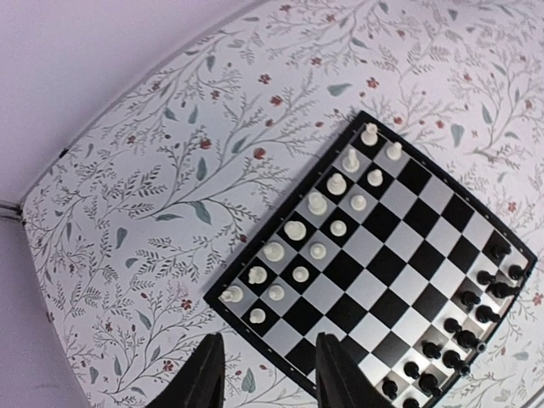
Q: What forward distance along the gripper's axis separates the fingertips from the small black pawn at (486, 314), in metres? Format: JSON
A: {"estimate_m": 0.093}
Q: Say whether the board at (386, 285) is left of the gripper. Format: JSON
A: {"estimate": false}
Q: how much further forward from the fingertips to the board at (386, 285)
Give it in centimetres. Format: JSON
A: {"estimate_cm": 14.5}
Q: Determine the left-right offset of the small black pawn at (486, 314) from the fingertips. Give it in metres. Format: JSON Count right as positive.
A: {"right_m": 0.226}
